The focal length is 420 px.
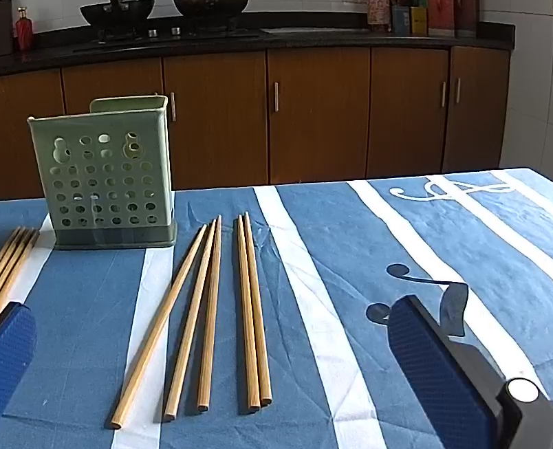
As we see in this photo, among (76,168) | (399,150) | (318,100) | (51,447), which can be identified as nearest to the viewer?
(51,447)

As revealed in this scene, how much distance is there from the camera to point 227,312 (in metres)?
0.335

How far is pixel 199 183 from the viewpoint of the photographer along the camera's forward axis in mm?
1627

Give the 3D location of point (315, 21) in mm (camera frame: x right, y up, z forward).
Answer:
(220, 1002, 1952)

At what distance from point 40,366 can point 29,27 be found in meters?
1.949

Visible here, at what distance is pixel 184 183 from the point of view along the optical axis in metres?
1.614

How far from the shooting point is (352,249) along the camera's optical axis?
0.428 meters

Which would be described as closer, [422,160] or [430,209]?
[430,209]

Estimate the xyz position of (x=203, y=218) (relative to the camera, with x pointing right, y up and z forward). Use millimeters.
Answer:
(-83, 6, 481)

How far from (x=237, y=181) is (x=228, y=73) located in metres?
0.428

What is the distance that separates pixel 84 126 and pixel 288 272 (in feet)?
0.749

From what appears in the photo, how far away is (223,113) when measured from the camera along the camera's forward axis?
1518 millimetres

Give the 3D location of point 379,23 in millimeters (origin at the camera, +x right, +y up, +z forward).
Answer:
(544, 983, 1914)

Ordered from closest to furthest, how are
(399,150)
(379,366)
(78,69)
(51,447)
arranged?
(51,447), (379,366), (78,69), (399,150)

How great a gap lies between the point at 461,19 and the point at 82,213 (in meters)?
1.981

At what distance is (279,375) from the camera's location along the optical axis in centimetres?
27.6

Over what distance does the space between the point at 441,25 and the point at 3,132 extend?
6.414 feet

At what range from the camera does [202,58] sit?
1406mm

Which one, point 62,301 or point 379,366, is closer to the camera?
point 379,366

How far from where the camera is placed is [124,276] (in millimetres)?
371

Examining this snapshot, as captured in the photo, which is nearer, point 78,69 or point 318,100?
point 78,69

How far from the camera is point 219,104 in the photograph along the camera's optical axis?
1499 mm

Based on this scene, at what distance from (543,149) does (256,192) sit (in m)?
1.605
